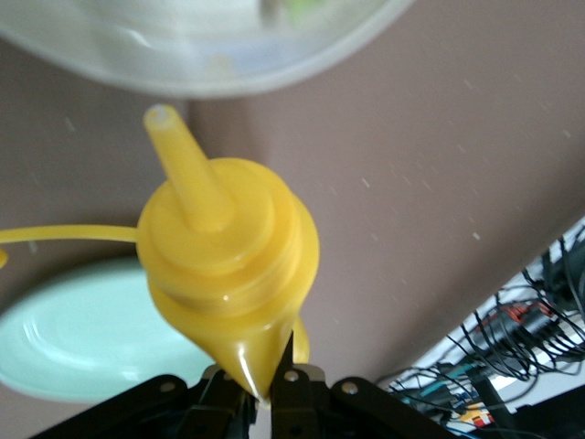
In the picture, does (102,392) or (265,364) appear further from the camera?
(102,392)

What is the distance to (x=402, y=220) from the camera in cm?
29.6

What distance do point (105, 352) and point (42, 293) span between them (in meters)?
0.103

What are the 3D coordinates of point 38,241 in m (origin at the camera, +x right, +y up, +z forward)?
(-0.147, -0.012, 0.201)

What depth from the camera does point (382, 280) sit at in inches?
14.30

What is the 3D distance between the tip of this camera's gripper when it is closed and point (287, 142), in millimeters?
113

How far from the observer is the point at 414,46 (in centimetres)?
18.4

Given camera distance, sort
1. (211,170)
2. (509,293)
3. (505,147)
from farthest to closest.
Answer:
(509,293) → (505,147) → (211,170)

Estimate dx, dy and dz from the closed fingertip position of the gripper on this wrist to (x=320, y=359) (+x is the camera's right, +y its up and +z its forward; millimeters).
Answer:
(46, -130, 319)

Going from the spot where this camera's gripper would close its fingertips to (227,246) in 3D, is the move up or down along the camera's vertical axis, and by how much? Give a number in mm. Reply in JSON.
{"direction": "up", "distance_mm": 54}

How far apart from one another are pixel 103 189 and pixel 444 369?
66.4 centimetres

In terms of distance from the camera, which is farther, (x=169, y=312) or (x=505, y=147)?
(x=505, y=147)

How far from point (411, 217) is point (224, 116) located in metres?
0.184

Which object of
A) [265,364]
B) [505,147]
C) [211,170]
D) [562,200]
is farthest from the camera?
[562,200]

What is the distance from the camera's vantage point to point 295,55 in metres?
0.152

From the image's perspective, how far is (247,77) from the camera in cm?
15.4

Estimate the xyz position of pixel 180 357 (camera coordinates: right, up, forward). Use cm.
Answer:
(-11.2, -13.3, 34.5)

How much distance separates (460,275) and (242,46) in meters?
0.367

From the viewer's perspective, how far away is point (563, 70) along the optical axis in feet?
0.741

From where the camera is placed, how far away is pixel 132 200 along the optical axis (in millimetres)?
202

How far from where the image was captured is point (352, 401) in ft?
0.340

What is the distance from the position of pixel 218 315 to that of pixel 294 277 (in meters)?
0.022

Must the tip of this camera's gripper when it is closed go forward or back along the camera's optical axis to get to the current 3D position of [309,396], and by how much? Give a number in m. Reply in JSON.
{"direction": "back", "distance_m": 0.056}

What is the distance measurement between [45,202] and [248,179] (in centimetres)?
15.4

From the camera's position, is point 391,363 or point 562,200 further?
point 391,363

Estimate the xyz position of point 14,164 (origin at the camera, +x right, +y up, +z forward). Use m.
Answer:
(-0.135, 0.027, 0.168)

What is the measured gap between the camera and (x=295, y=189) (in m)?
0.235
